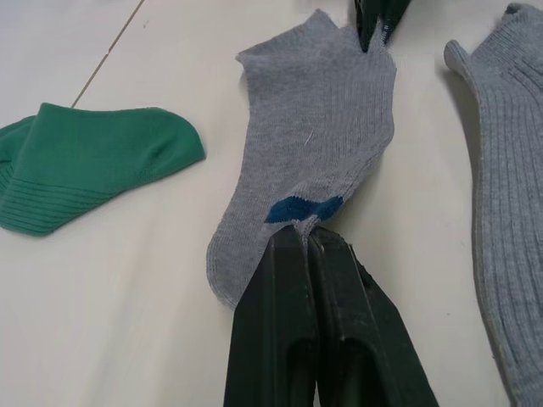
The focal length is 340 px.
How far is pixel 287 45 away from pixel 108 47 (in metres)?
0.188

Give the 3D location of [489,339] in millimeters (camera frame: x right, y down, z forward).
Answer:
(71, 44, 107)

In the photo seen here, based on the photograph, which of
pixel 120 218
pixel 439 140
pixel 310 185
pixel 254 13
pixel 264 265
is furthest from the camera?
pixel 254 13

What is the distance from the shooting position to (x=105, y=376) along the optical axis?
0.458 feet

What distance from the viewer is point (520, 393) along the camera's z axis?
0.098 m

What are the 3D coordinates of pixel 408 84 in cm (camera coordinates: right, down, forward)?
(7.1, -6.2, 17.1)

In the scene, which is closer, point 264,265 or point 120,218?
point 264,265

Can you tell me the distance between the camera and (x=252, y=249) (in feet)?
0.427

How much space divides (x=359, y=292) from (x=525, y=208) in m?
0.096

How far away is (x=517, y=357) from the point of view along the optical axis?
0.336 ft

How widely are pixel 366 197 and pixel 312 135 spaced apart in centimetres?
4.0

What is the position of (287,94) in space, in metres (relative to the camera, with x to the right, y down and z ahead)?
(0.009, -0.059, 0.180)

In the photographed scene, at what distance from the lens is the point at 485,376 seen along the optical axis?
0.339 ft

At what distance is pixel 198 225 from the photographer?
166 mm

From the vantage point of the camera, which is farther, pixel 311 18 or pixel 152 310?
pixel 311 18

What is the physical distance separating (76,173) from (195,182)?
7.2 centimetres

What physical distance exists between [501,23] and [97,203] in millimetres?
238

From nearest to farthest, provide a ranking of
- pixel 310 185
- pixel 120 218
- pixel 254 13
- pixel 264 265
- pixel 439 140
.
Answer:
pixel 264 265, pixel 310 185, pixel 439 140, pixel 120 218, pixel 254 13

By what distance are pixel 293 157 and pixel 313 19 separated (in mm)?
116

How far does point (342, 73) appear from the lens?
17.7 centimetres

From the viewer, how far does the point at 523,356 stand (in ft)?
0.335

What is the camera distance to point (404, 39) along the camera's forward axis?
0.621 ft

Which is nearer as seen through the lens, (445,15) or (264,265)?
(264,265)
